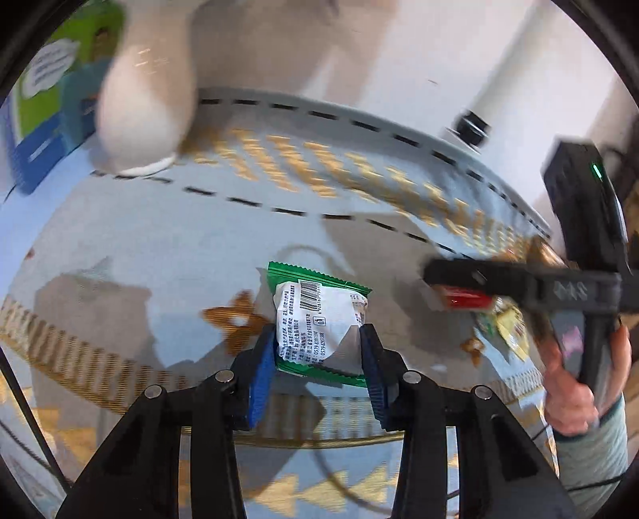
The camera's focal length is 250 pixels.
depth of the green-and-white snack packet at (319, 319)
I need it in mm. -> 116 millimetres
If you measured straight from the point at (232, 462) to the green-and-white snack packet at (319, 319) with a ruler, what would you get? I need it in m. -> 0.078 metres
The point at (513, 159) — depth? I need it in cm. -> 25.7 centimetres
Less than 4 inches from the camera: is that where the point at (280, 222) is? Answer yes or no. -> No
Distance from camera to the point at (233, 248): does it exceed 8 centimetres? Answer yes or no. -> Yes
